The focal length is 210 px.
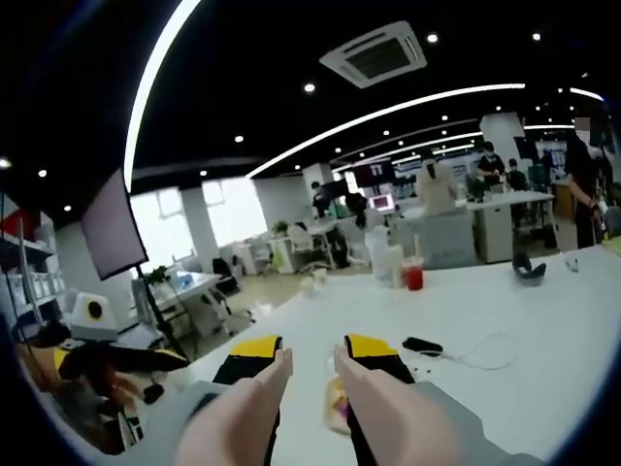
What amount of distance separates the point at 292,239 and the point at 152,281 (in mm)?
2473

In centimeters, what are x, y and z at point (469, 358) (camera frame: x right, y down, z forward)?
(36.4, 27.7, 32.0)

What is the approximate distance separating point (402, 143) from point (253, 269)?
549.8 cm

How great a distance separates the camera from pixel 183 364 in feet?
0.55

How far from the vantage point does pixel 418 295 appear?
2.278ft

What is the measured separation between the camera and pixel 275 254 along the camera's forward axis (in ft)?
13.86

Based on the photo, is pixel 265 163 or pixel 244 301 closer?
pixel 244 301

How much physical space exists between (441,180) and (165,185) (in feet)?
17.51

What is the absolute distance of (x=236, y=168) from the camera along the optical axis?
16.671ft

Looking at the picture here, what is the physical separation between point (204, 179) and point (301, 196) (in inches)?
127.08

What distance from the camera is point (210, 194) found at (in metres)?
4.75

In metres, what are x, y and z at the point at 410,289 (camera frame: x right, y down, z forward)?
(0.389, 0.197, 0.749)

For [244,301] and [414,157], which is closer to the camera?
[244,301]

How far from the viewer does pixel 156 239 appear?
11.882ft

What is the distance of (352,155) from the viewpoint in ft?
18.49

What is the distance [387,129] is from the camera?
15.398 ft

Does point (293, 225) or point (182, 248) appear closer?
point (293, 225)

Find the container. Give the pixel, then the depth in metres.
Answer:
[335, 406], 0.328 metres
